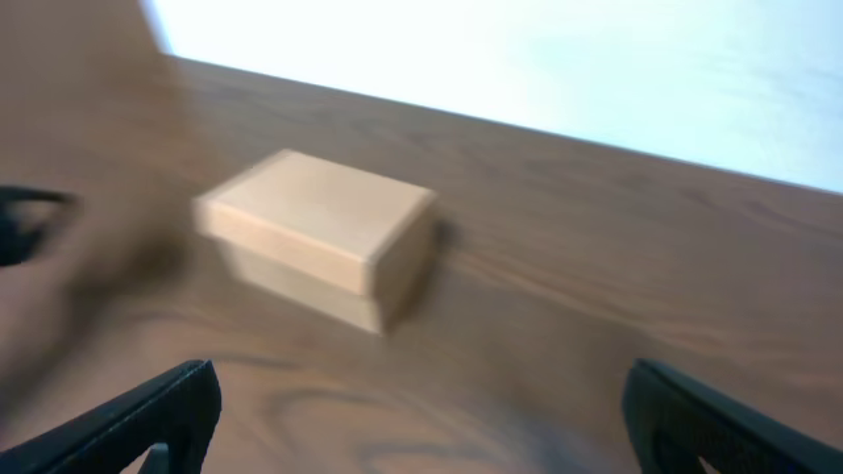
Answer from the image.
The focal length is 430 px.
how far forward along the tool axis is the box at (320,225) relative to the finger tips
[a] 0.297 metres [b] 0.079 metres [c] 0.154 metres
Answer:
[a] 0.297 metres
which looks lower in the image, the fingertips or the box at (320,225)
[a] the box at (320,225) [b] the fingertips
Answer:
[b] the fingertips
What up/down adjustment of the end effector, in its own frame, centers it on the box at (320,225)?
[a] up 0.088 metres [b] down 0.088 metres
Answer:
[b] down 0.088 metres
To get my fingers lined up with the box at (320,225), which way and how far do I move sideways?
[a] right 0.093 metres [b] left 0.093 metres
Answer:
[b] left 0.093 metres
